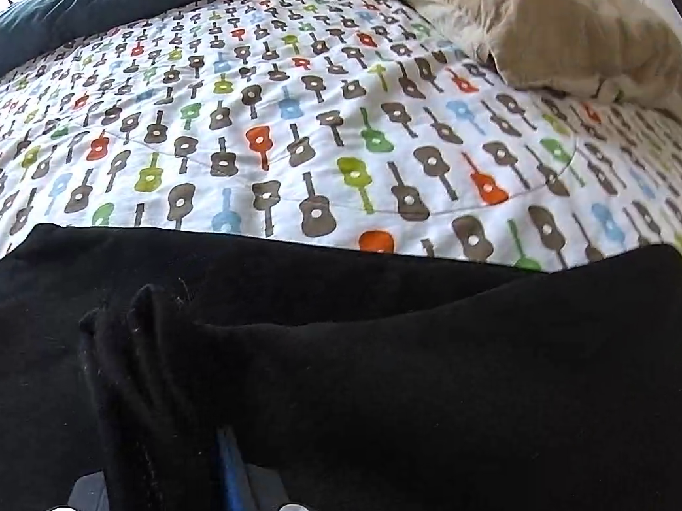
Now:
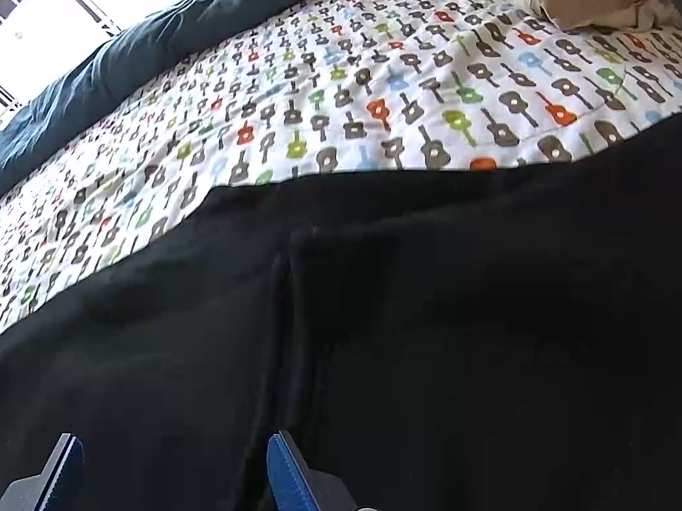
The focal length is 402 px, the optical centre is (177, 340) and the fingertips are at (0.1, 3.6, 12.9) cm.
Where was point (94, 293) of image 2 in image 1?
out of view
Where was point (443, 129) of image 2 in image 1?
[334, 181]
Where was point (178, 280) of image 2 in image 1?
out of view
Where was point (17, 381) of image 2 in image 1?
out of view
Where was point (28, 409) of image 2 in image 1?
out of view
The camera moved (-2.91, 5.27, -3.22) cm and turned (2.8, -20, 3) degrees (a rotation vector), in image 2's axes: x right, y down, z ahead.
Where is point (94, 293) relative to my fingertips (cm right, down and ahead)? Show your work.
In image 1: out of view, so can't triangulate
Estimated depth ≈ 27.5 cm
Right of the camera = (x - centre x) × depth / focal length = (94 - 177) × 27.5 / 402 = -5.7 cm
Down from the camera = (y - centre y) × depth / focal length = (293 - 340) × 27.5 / 402 = -3.2 cm
From the fingertips = (right, down, depth) - fingertips = (-5.7, -3.2, 27.5) - (0.1, 3.6, 12.9) = (-5.8, -6.8, 14.6) cm
If I closed now, would that point be between the fingertips? no
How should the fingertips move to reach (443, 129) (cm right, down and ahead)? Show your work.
In image 1: (334, 181)
Lens distortion: too large to triangulate
Estimated depth ≈ 18.7 cm
Right of the camera ≈ 16.9 cm
Down from the camera ≈ -13.5 cm
From the fingertips = (right, down, depth) - fingertips = (16.9, -13.5, 18.7) - (0.1, 3.6, 12.9) = (16.8, -17.1, 5.8) cm
If I closed now, would that point be between the fingertips? no
